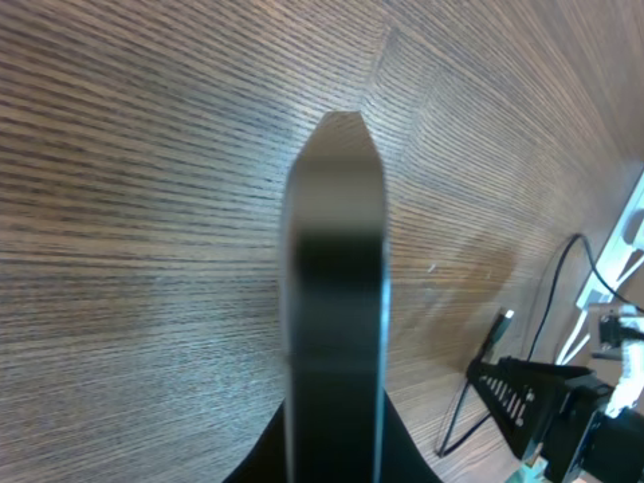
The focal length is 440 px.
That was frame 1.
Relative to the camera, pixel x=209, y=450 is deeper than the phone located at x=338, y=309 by 5.1 in.
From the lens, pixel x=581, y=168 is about 14.2 in away.
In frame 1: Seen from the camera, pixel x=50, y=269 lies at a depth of 4.5 in.
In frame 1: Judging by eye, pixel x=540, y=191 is 12.5 in from the camera.
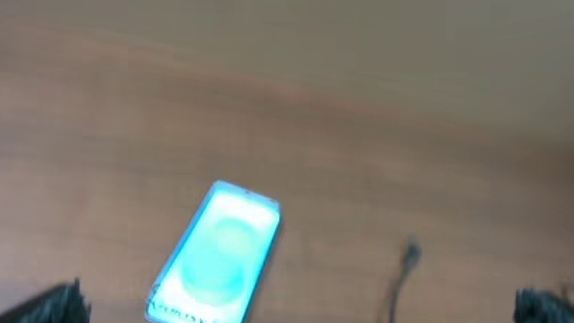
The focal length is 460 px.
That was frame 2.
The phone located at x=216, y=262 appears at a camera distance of 14.6 in.
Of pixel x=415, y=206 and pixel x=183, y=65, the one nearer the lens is pixel x=415, y=206.
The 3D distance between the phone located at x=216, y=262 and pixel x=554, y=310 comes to 12.3 in.
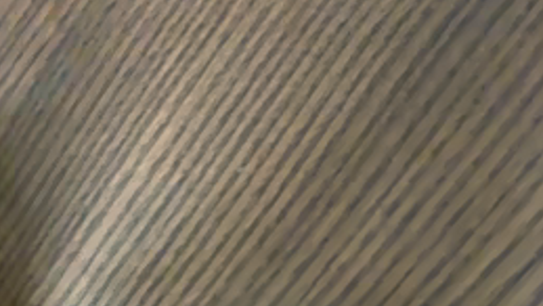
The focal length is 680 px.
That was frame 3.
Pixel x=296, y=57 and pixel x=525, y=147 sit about 1.5 in from each other.
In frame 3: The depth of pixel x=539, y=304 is 3.9 in.
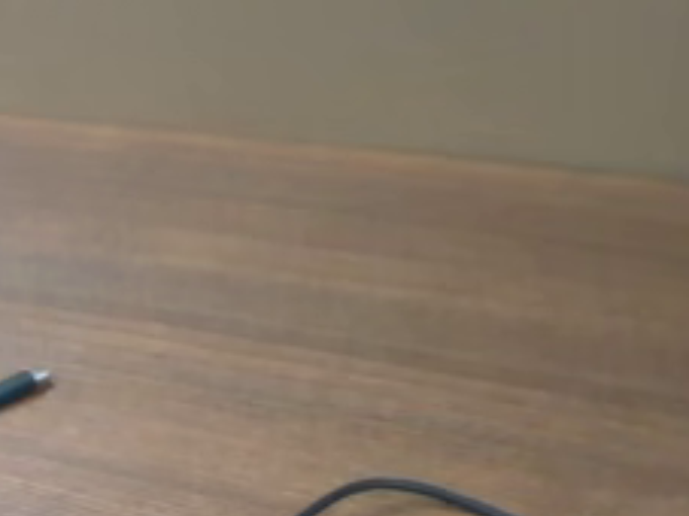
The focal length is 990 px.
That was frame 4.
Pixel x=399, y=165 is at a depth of 25.3 in.
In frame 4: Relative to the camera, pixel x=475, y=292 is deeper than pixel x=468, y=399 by 2.9 in.
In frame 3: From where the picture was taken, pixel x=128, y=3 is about 4.6 in away.
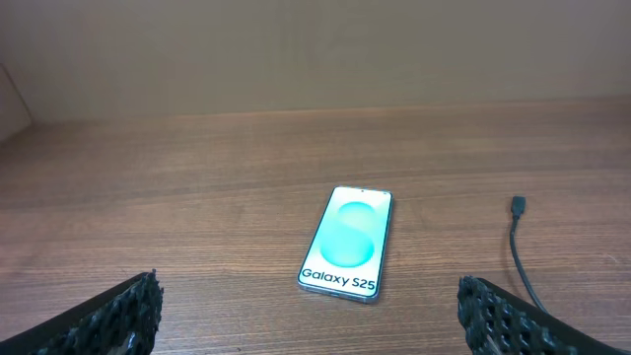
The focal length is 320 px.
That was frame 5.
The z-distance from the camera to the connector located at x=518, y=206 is 13.6 in.
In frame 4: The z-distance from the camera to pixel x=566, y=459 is 15.4 in.
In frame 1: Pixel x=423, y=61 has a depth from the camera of 7.0 in.
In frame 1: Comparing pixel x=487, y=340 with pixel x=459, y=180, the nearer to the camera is pixel x=459, y=180.
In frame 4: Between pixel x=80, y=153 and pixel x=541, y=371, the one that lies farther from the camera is pixel x=80, y=153.
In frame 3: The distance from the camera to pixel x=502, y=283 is 3.9 in.
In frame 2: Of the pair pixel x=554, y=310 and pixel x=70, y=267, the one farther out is pixel x=70, y=267.
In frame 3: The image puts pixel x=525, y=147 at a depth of 3.9 in.
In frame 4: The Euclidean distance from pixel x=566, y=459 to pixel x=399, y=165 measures 11.5 in.
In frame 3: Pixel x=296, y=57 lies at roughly 4.3 in from the camera.
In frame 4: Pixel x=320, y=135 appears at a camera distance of 27.0 in.
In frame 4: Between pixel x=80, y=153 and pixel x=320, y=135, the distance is 6.5 in.
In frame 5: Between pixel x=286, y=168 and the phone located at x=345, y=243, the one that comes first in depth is the phone located at x=345, y=243.
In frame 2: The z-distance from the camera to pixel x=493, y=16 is 24.4 in.
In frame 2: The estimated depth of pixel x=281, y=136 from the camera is 21.1 in.
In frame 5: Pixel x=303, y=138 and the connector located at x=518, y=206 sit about 12.1 in from each other.
